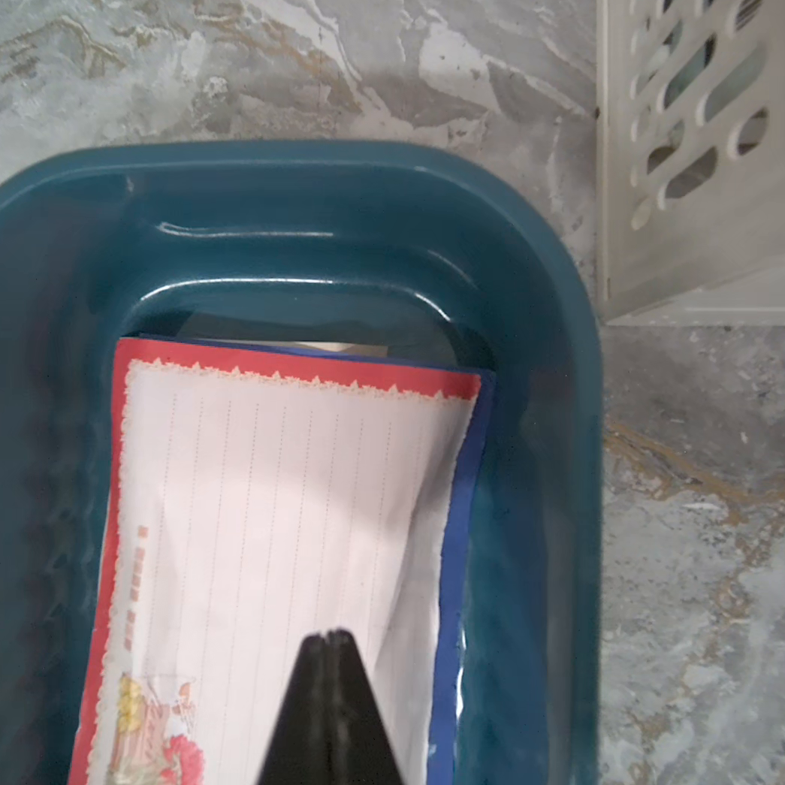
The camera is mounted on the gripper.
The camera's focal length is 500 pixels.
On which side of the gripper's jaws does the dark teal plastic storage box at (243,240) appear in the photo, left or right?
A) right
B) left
B) left

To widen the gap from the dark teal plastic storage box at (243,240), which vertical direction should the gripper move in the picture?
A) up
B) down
B) down

